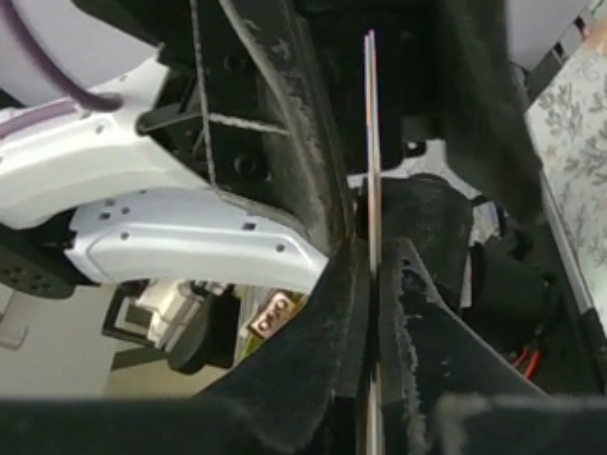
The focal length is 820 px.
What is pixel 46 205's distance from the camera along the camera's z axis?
0.51 meters

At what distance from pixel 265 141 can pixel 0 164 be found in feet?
1.02

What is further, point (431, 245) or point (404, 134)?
point (431, 245)

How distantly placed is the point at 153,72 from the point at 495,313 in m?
0.26

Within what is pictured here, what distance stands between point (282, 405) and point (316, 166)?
0.11m

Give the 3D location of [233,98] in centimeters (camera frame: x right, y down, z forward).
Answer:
(-1.9, -3.7, 23.1)

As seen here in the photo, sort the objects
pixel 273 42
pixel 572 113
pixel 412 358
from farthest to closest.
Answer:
pixel 572 113 > pixel 273 42 > pixel 412 358

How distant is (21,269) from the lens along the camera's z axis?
56.0 centimetres

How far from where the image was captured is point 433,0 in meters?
0.23

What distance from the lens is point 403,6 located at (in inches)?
9.31

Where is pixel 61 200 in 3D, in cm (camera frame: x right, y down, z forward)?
(-14.2, -1.7, 49.7)

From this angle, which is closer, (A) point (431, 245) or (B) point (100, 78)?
(A) point (431, 245)

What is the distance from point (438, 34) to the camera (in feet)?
0.75

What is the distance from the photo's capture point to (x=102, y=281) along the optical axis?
1.894 feet

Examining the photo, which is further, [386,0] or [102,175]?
[102,175]

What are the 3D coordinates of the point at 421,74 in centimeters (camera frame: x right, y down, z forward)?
(3.6, -4.7, 24.4)

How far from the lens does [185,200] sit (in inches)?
21.04

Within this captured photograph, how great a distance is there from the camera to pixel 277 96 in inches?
7.51

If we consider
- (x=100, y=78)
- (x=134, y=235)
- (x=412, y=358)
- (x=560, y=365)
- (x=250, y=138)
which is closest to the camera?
(x=412, y=358)

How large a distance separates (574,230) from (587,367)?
0.366 ft

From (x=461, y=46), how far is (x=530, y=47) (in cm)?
59.6

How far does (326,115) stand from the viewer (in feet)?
0.60

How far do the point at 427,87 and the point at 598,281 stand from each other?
315 millimetres
